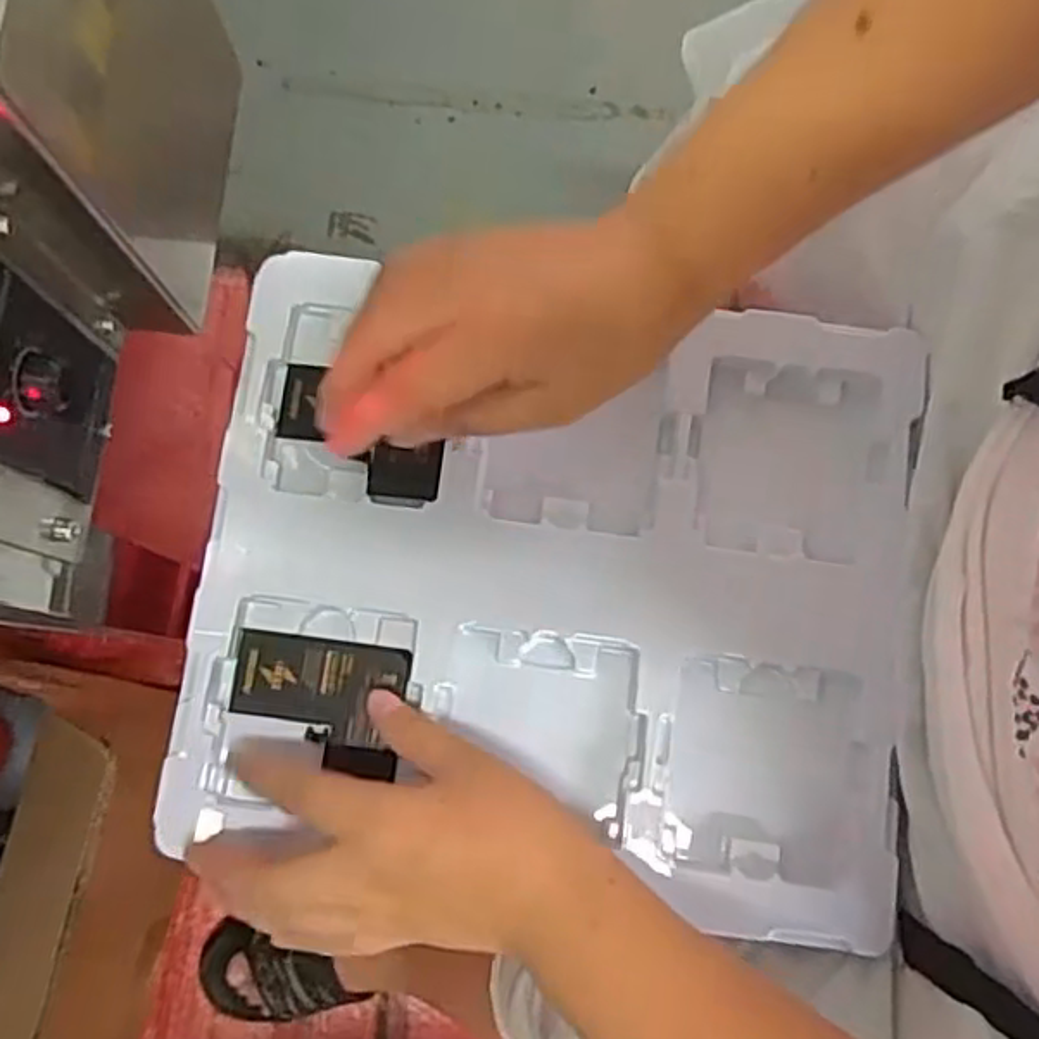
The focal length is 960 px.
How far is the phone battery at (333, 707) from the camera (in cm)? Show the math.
Endpoints: (233, 671), (405, 696)
True size ≈ 7.7 cm
Size in pixels = √((405 - 233)² + (696 - 671)²) = 174 px
Distance from the camera = focal length · true size / size in pixels = 960 · 7.7 / 174 = 42.5 cm
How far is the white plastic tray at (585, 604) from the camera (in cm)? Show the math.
Endpoints: (205, 551), (901, 638)
True size ≈ 31.8 cm
Size in pixels = √((901 - 205)² + (638 - 551)²) = 701 px
Distance from the camera = focal length · true size / size in pixels = 960 · 31.8 / 701 = 43.5 cm
